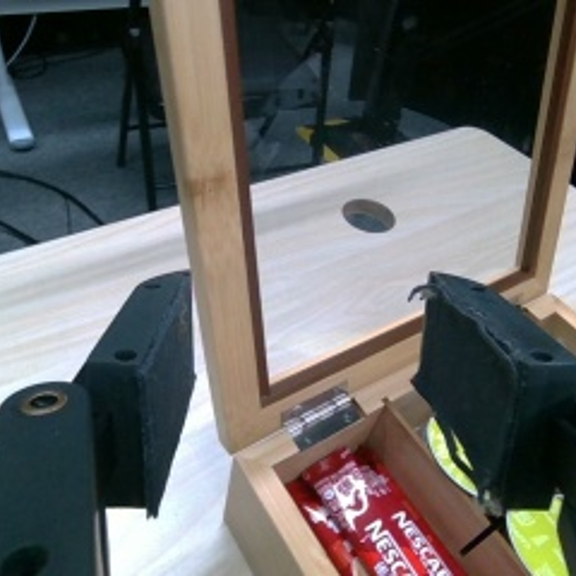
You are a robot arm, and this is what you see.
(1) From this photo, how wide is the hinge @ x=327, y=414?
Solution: ~1.9cm
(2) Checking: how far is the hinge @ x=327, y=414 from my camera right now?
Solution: ~24.7cm
